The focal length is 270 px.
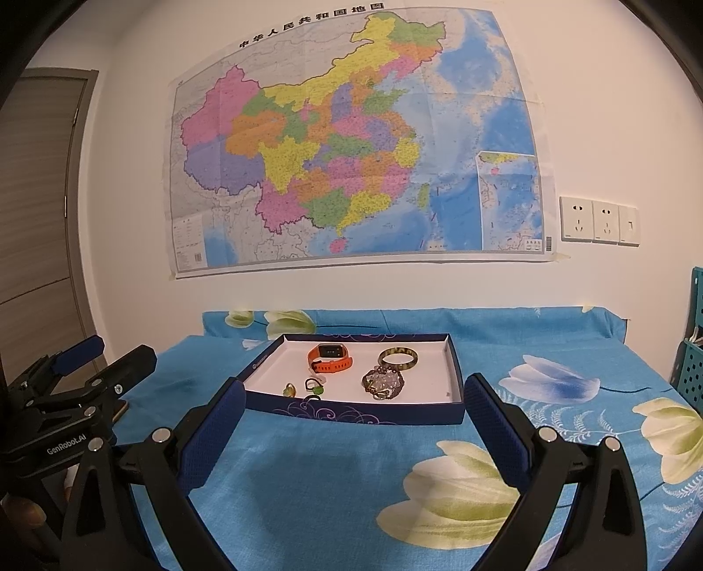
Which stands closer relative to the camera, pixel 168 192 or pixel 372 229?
pixel 372 229

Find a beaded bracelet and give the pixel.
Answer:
[383, 383]

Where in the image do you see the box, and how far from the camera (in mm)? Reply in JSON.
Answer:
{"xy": [454, 365], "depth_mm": 352}

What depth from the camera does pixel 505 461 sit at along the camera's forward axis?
6.6 centimetres

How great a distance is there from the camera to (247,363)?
43.9 centimetres

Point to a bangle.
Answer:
(397, 359)

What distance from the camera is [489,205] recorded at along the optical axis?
42.8 cm

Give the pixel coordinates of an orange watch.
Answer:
(330, 358)

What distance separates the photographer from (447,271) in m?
0.484

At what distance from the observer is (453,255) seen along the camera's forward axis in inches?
18.63

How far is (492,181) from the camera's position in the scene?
0.412 meters

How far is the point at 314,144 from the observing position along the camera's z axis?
467 mm

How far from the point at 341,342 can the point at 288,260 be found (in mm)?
216

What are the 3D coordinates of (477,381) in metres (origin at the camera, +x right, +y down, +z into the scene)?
(0.049, 0.030, 0.095)

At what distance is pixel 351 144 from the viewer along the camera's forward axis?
1.482ft

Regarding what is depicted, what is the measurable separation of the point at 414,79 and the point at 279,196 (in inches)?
14.78

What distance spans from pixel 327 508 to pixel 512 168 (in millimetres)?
574

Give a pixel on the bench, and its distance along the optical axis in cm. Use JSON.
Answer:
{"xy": [307, 461], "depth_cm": 23.4}

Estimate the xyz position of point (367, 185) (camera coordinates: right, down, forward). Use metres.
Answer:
(0.028, -0.222, 0.471)

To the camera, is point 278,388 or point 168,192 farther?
point 168,192

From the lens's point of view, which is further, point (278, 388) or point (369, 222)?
point (369, 222)

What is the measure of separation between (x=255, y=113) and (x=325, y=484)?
0.684m
